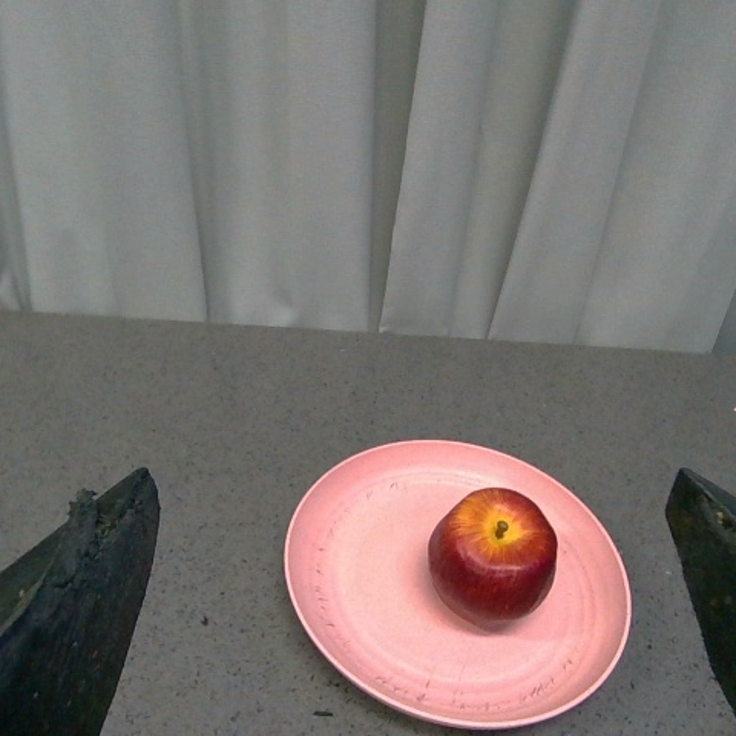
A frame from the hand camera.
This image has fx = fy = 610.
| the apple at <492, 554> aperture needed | 8.0 cm. |
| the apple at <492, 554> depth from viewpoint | 35.7 cm. |
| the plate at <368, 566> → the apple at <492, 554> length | 10.2 cm. |
